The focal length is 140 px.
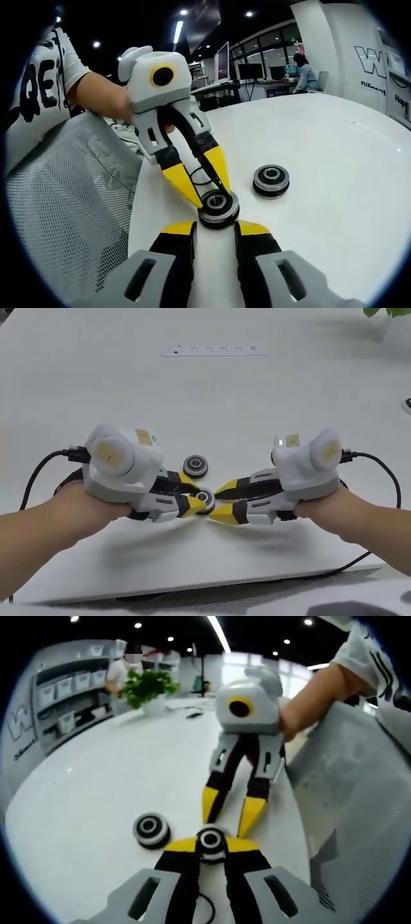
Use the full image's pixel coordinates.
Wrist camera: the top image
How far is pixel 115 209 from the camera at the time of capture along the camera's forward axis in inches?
6.54

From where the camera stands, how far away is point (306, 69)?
4.215 feet

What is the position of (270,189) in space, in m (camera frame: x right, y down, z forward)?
(0.060, 0.032, 0.129)

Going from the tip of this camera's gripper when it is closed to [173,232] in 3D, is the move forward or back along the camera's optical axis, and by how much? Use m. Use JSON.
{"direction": "back", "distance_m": 0.039}

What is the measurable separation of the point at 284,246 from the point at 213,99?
3.291 metres

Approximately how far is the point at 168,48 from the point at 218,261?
4.490m

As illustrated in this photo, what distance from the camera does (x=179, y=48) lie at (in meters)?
3.047

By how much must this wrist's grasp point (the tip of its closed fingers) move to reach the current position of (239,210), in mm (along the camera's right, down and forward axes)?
(23, -9, 0)

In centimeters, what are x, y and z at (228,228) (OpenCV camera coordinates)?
(1.6, 6.9, 11.8)

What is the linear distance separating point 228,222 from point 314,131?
273 millimetres

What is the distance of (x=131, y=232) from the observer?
0.127 meters

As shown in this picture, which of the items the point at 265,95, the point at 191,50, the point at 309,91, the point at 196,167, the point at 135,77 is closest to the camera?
the point at 135,77

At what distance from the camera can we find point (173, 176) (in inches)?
4.74

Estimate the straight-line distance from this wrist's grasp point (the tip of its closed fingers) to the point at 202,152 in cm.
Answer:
6.9

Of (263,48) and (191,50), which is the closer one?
(191,50)

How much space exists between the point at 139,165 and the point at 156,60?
0.817 feet

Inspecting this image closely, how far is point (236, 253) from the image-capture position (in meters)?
0.093

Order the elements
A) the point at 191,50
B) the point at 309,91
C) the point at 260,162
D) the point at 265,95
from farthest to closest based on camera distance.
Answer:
1. the point at 265,95
2. the point at 309,91
3. the point at 191,50
4. the point at 260,162

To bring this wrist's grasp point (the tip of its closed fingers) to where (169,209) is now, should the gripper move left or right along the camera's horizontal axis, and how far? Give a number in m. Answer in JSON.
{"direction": "left", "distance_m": 0.056}

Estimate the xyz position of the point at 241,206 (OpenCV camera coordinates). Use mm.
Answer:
(31, 52, 138)

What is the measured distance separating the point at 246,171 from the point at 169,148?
0.361 feet

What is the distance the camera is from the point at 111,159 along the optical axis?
22.1cm

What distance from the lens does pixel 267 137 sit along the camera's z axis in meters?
0.258

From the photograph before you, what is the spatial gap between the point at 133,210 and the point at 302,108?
579 mm

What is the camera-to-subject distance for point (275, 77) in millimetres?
2511

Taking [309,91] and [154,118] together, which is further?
[309,91]
